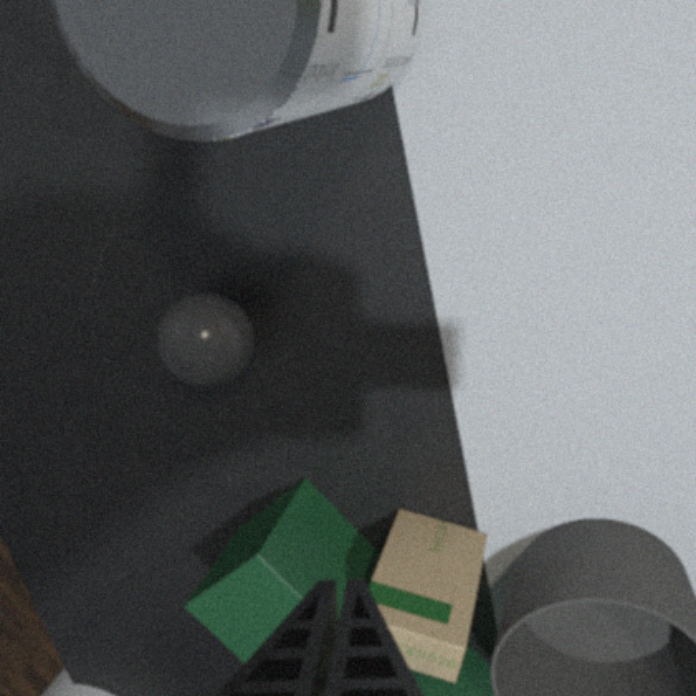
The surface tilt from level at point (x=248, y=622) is 0 deg.
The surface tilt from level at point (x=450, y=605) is 90 deg.
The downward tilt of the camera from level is 62 deg.
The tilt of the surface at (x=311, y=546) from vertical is 0 deg.
